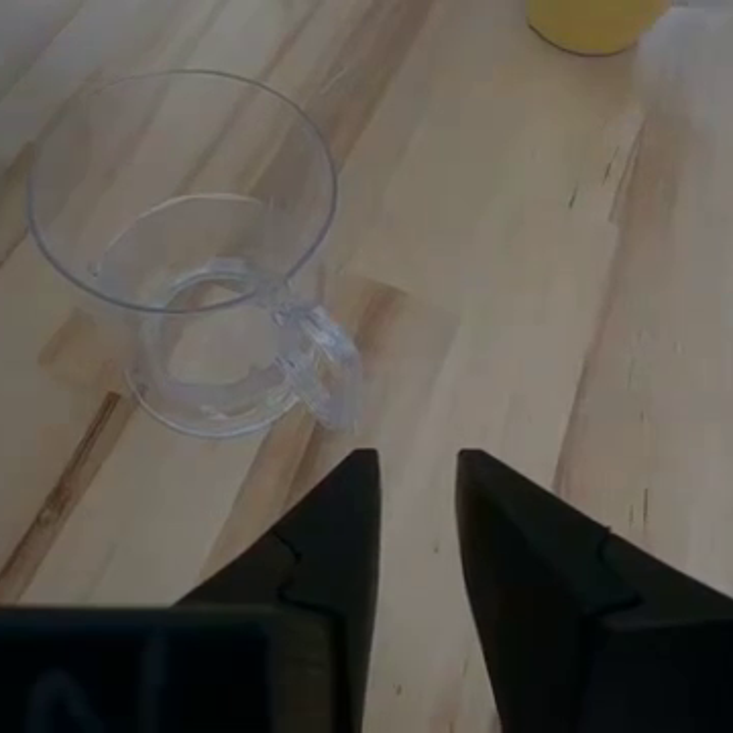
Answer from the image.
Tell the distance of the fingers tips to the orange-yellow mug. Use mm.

274 millimeters

